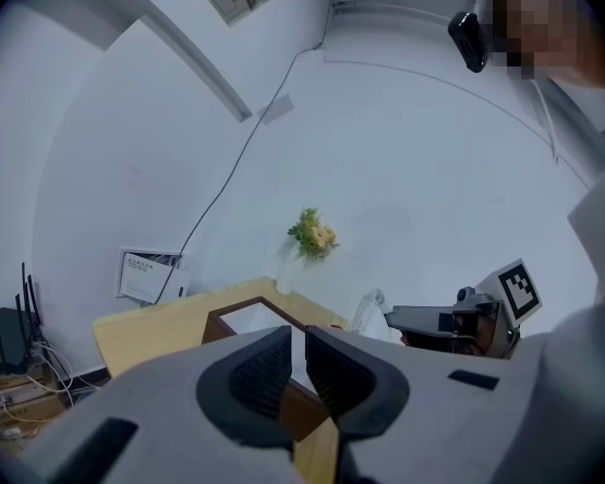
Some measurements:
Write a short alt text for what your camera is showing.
Gripper above a wooden table near a white wall
Which of the point at <363, 259> and the box at <234, 318> is at the front, depth-wise?
the box at <234, 318>
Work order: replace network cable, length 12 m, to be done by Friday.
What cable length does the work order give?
12 m
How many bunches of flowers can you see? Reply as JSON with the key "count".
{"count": 1}
Can you estimate how far the point at <408, 147> is from the box at <234, 318>?
approx. 84 centimetres
How much distance separates the camera from the point at <367, 266>?
approx. 59 centimetres
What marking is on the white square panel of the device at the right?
It has a black and white blocky square pattern, like a fiducial marker.
For this image, determine the depth of the point at <312, 291>.
approx. 64 centimetres
